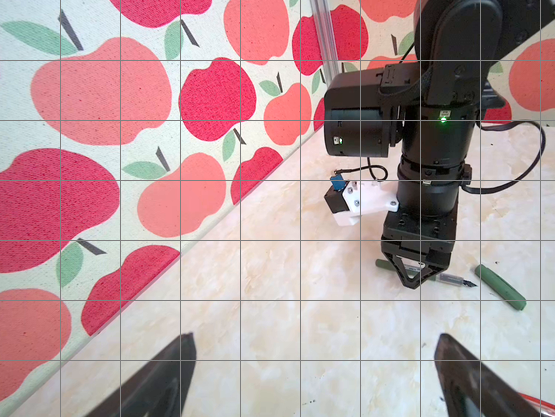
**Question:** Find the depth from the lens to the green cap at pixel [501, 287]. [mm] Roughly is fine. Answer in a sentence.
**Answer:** The estimated depth of the green cap at pixel [501, 287] from the camera is 289 mm.

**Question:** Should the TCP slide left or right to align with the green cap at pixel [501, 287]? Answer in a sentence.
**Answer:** To bring the tool in line with the green cap at pixel [501, 287], nudge it right.

